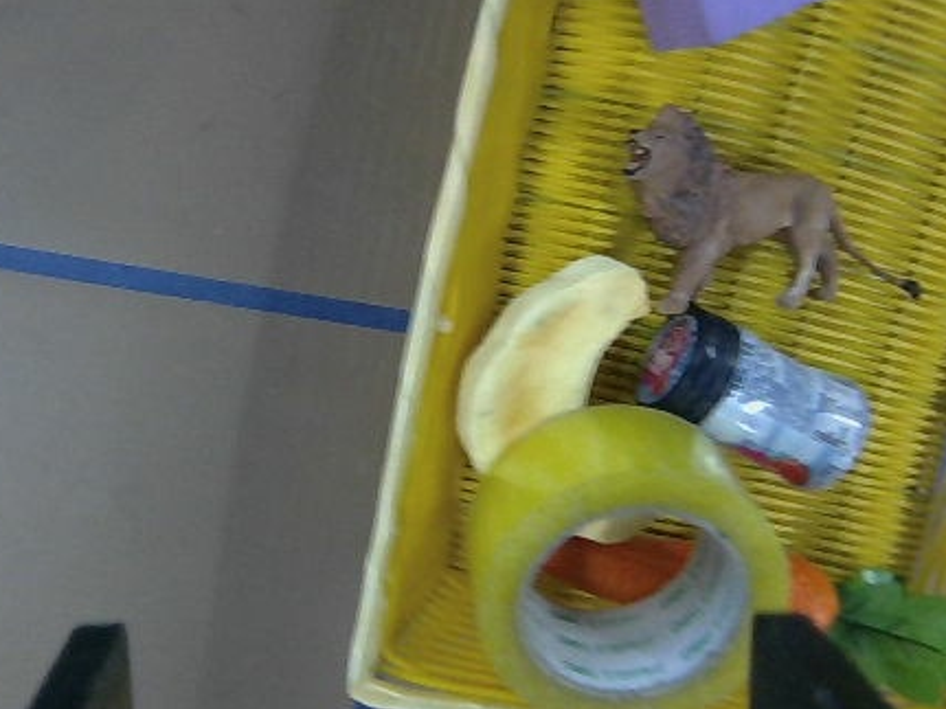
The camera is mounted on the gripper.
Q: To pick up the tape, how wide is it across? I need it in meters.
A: 0.108 m
